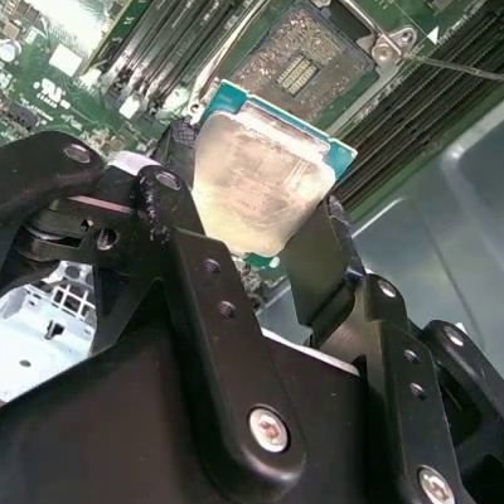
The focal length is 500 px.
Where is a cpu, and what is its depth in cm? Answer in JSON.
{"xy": [265, 170], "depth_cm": 14.3}
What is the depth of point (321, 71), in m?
0.25
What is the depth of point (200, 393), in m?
0.07
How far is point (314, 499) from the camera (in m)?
0.06
